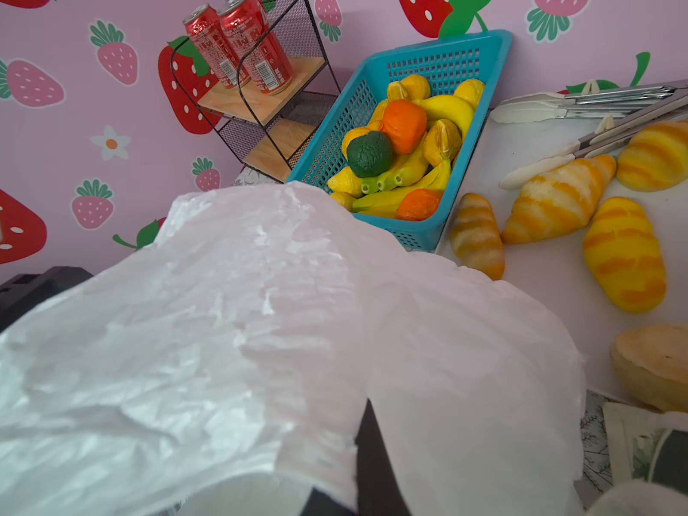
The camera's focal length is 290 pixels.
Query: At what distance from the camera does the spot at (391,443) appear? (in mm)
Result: 89 millimetres
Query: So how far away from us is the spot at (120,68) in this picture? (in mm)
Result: 579 millimetres
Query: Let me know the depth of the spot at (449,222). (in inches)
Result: 15.5 inches
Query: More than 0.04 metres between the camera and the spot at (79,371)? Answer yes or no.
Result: yes
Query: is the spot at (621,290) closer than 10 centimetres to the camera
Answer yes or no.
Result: no
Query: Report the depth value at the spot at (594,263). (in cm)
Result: 29.0 centimetres
